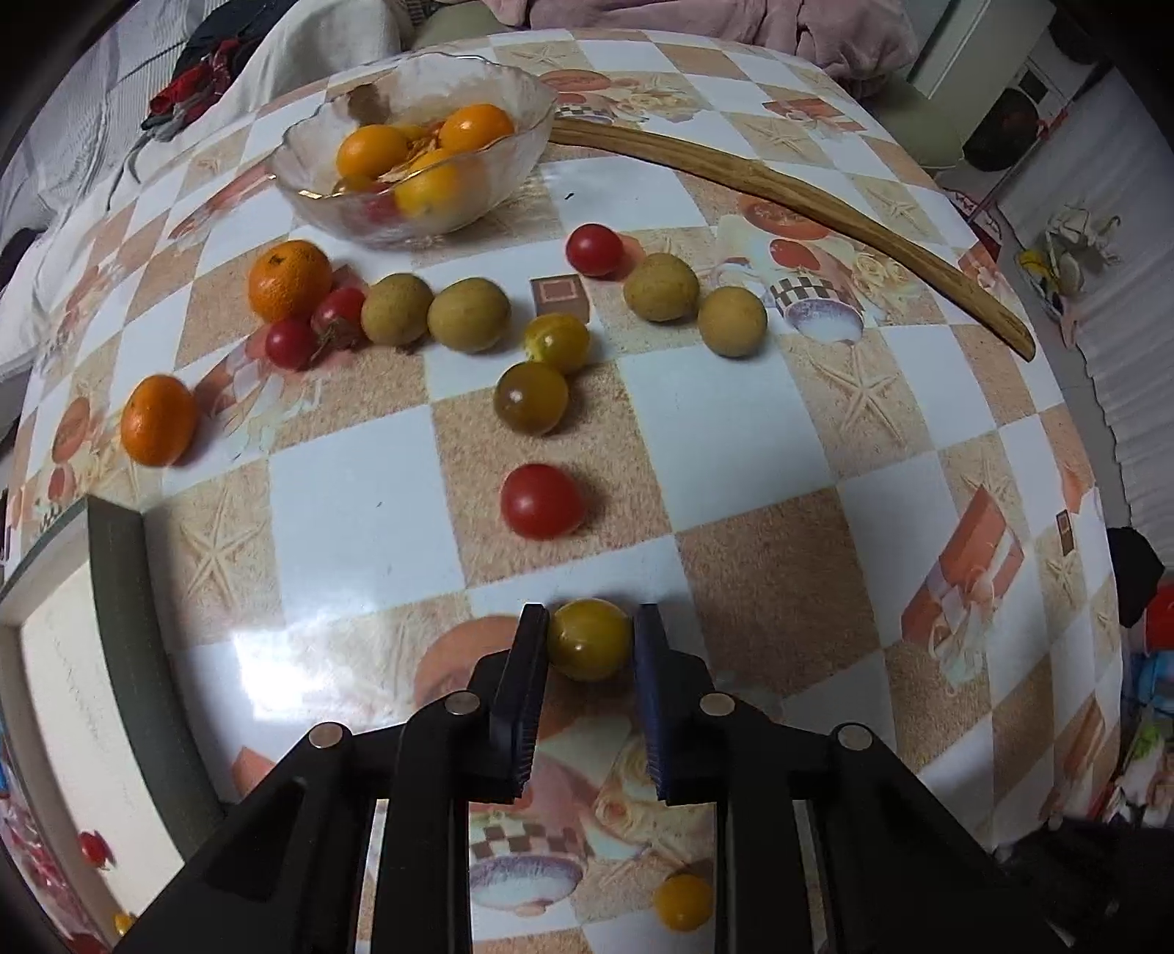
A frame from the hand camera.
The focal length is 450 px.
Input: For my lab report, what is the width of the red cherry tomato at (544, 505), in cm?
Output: I'd say 2.3 centimetres.
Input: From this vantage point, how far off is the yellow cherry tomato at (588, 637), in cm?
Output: Approximately 11.1 centimetres.
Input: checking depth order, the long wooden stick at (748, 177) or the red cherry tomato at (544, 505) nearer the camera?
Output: Going with the red cherry tomato.
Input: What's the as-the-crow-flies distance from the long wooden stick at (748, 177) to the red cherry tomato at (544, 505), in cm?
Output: ~19.8 centimetres
